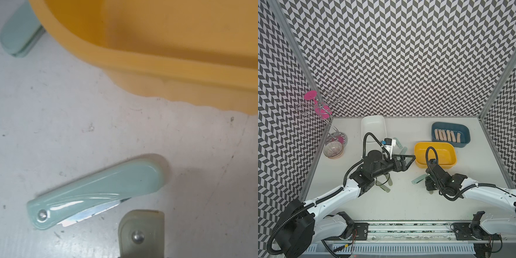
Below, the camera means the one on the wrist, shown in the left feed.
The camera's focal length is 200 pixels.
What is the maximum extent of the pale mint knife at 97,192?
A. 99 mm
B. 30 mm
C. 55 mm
A

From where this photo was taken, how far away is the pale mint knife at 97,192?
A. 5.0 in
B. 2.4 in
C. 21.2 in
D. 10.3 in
A

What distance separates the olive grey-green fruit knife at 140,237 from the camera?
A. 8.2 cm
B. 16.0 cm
A

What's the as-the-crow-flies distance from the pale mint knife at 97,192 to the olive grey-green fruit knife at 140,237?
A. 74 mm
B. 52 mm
B

